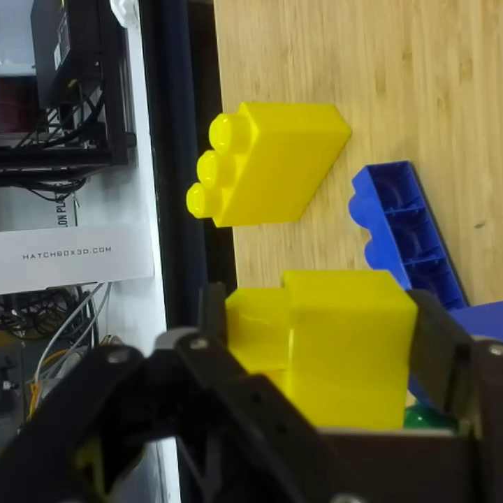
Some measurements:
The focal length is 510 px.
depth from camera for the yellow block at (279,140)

Somewhere near 352 mm.

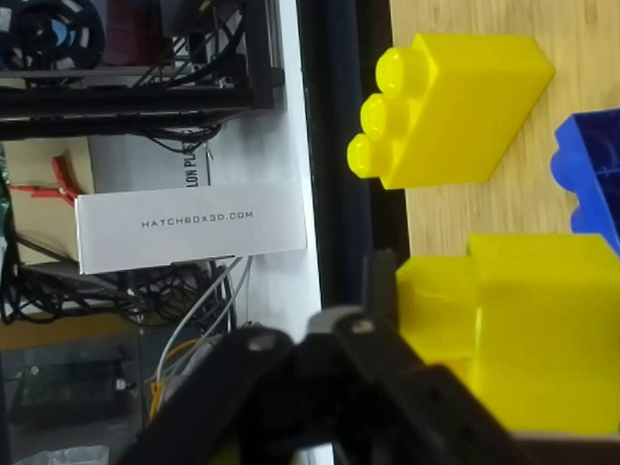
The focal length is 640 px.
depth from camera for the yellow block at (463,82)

Somewhere near 353 mm.

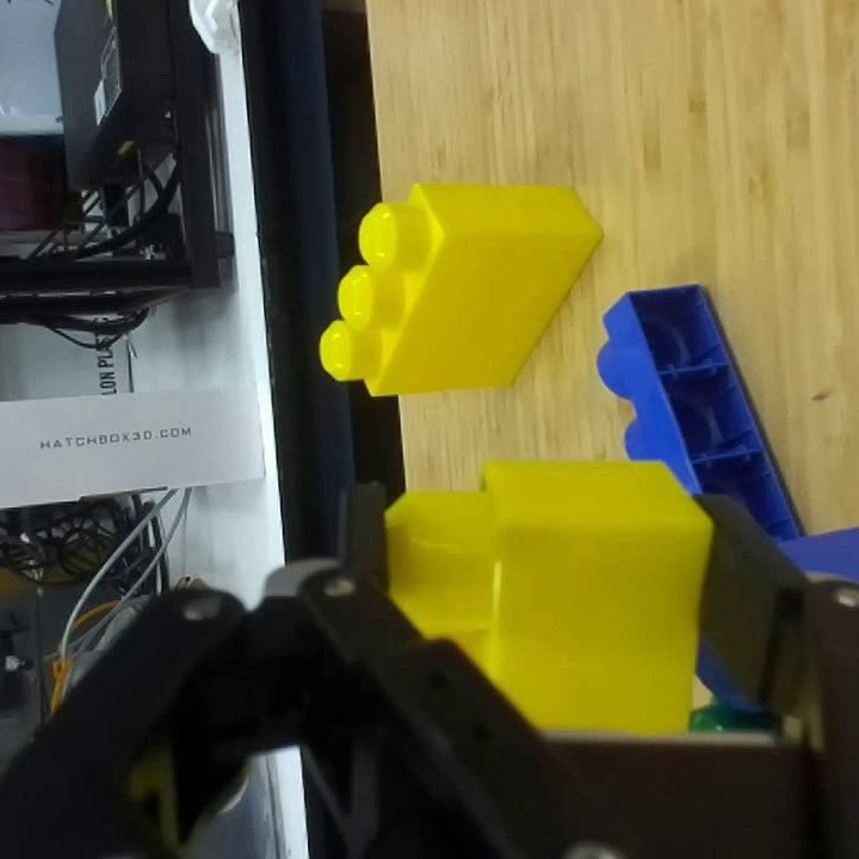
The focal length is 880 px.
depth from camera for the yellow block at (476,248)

Somewhere near 352 mm.

